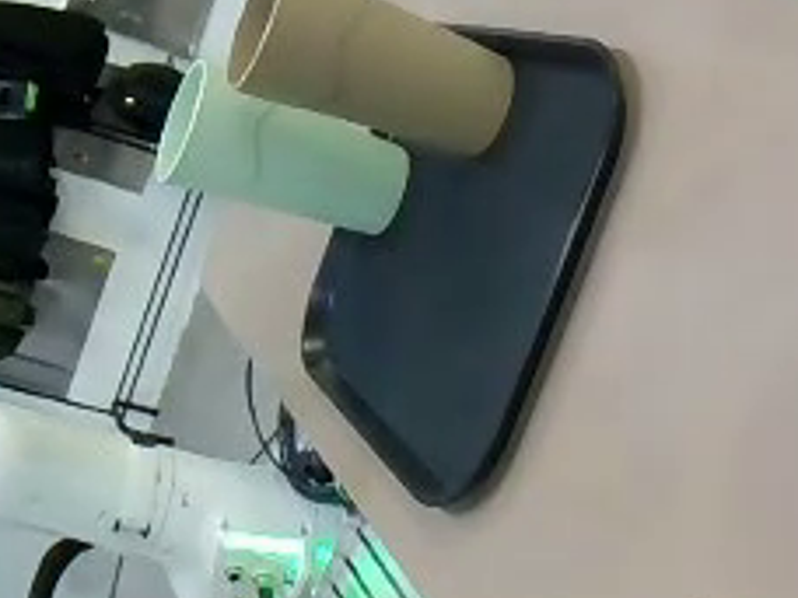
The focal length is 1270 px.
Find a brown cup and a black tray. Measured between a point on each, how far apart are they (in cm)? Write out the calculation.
Brown cup: at (327, 47), depth ≈ 69.2 cm
Black tray: at (435, 312), depth ≈ 75.7 cm
Gap in the image plane ≈ 16.2 cm
Depth gap = 75.7 - 69.2 = 6.5 cm
Total distance = √(gap in the image plane² + depth gap²) = √(16.2² + 6.5²) = 17.5 cm
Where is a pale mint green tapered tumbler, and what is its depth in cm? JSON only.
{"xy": [232, 145], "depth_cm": 80.9}
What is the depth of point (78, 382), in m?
4.730
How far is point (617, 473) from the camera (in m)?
0.539
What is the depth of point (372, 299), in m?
0.858
